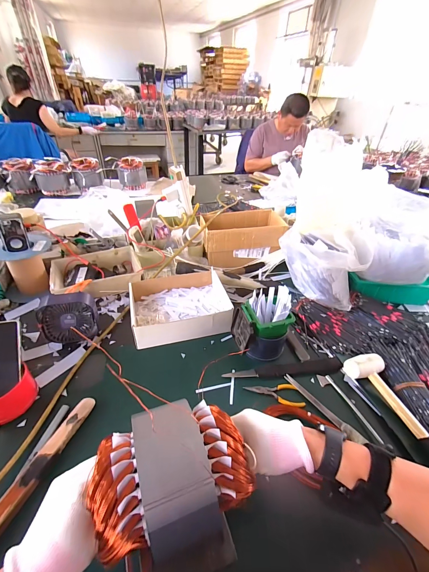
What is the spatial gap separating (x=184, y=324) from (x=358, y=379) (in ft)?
1.325

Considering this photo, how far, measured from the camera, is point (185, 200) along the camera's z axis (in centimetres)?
91.4

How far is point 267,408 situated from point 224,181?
5.036ft

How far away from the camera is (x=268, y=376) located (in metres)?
0.580

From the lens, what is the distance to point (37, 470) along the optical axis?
1.365 feet

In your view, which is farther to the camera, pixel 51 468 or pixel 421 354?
pixel 421 354

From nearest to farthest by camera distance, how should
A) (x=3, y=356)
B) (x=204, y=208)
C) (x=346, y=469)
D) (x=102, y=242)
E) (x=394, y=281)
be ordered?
(x=346, y=469) → (x=3, y=356) → (x=394, y=281) → (x=102, y=242) → (x=204, y=208)

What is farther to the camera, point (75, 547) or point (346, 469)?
point (346, 469)

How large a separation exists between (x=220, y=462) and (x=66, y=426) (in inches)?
12.81

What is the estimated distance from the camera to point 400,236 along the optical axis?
0.684 meters

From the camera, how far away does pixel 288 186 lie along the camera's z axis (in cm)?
139.1

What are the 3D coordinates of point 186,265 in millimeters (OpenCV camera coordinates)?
(-83, -60, 776)

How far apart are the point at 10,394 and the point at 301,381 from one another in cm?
57.3

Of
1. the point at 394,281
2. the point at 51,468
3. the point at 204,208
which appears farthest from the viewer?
the point at 204,208

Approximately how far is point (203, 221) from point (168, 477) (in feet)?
2.525

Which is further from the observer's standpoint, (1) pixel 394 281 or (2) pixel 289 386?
(1) pixel 394 281

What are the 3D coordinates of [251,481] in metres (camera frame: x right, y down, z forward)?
(0.042, 0.227, 0.306)

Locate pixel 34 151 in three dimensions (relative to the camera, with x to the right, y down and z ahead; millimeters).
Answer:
(-1557, -1160, 2285)

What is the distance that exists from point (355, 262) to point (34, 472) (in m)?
0.768

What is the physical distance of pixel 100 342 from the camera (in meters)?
0.650

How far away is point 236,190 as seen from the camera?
1613mm

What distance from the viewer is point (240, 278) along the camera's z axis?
0.795m

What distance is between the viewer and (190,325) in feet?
2.096
